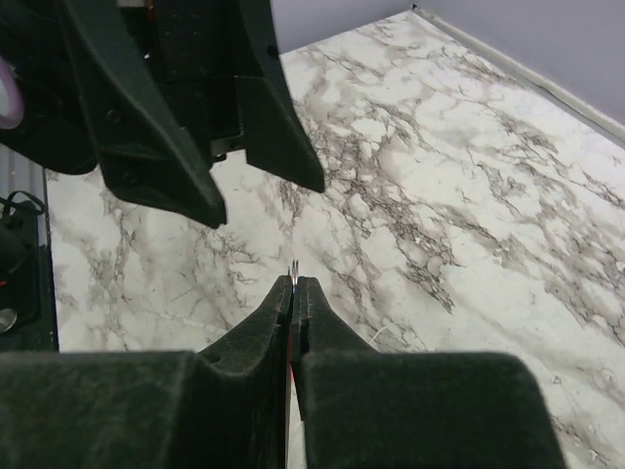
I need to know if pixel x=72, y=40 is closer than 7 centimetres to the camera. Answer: no
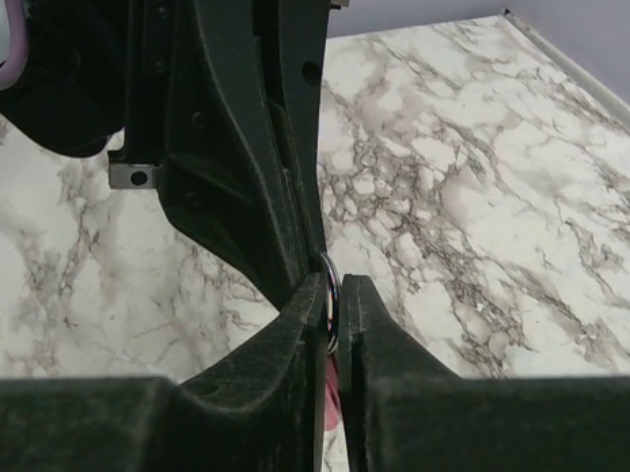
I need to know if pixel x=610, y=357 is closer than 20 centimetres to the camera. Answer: no
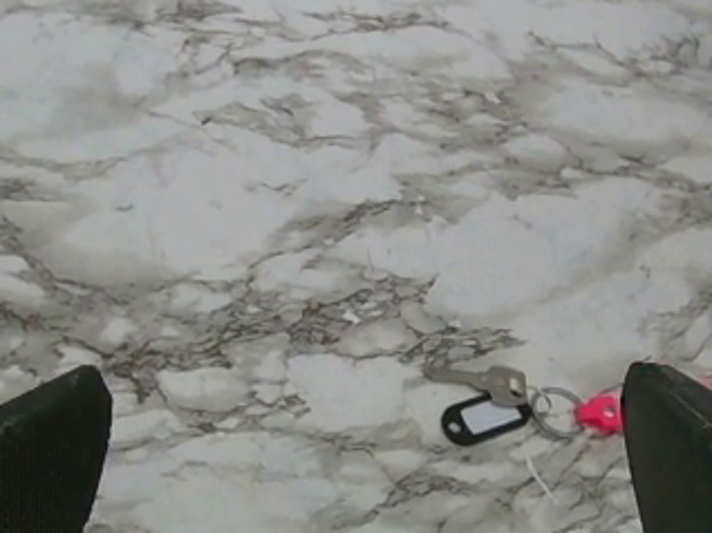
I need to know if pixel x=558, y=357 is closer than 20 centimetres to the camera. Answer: no
